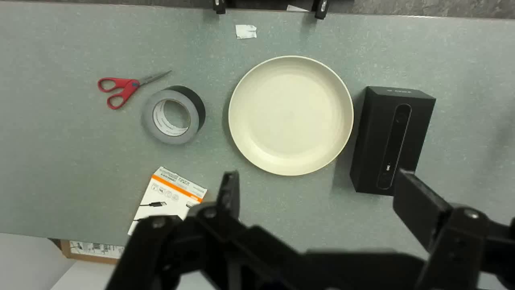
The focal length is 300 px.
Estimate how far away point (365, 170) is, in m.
0.57
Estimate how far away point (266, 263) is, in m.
0.08
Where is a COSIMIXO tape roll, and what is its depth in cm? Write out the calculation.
Pixel: (174, 135)
Edges: (155, 137), (193, 91)
Apparent size = √((193 − 155)² + (137 − 91)²) = 60 px
Real size ≈ 12.8 cm
Distance = focal length × real size / apparent size = 300 × 12.8 / 60 = 64.0 cm
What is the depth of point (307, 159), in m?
0.65
